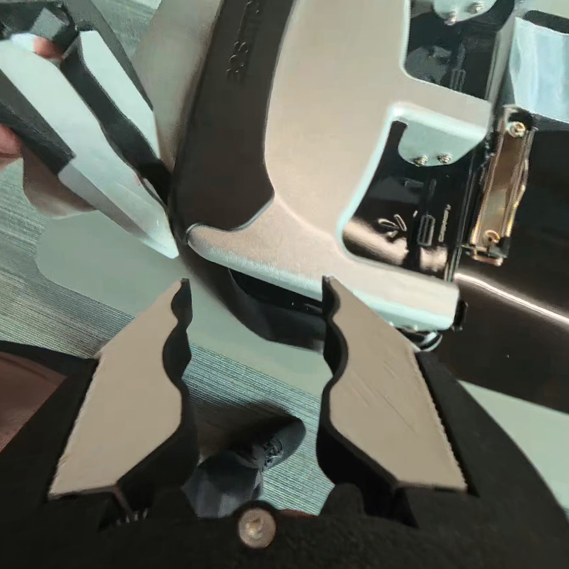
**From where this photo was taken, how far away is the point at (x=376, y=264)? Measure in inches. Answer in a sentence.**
From the lens, the point at (x=376, y=264) is about 7.0 inches away.

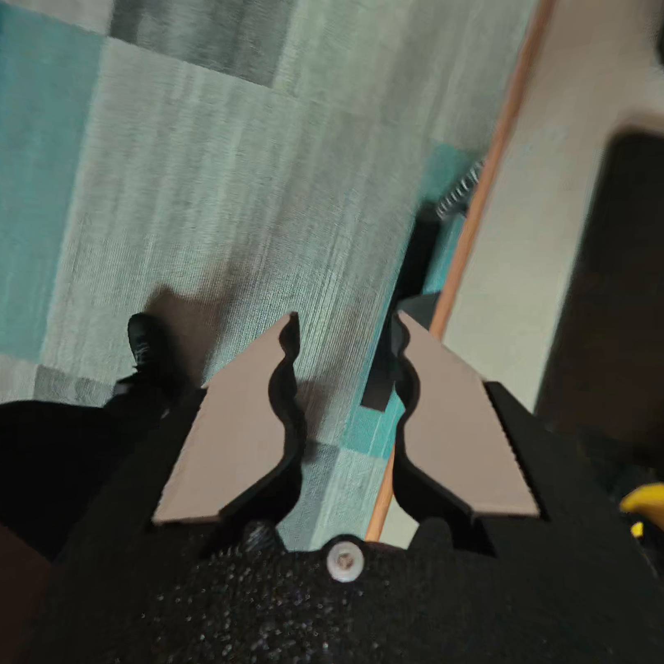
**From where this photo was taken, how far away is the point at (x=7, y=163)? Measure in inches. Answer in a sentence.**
From the lens, the point at (x=7, y=163) is about 39.1 inches away.

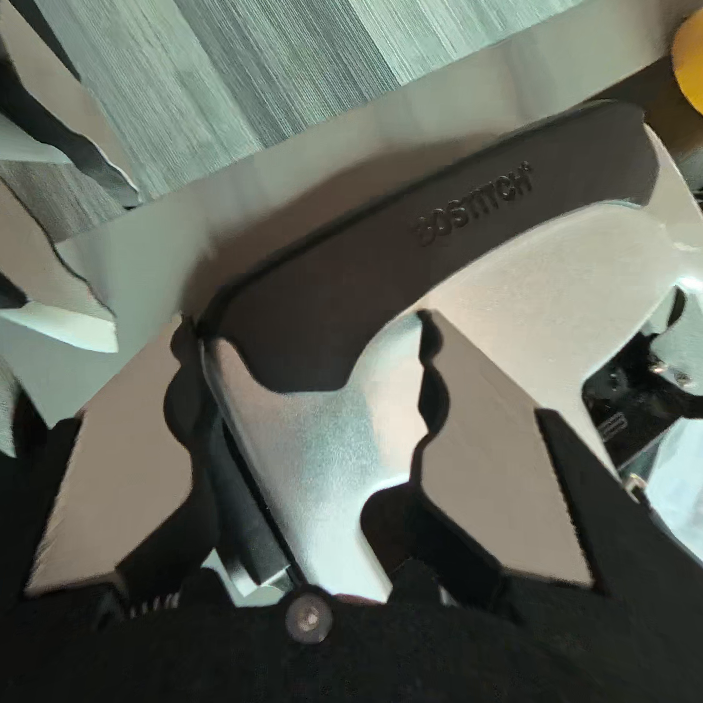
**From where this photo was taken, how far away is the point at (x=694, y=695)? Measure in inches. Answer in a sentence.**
From the lens, the point at (x=694, y=695) is about 2.1 inches away.

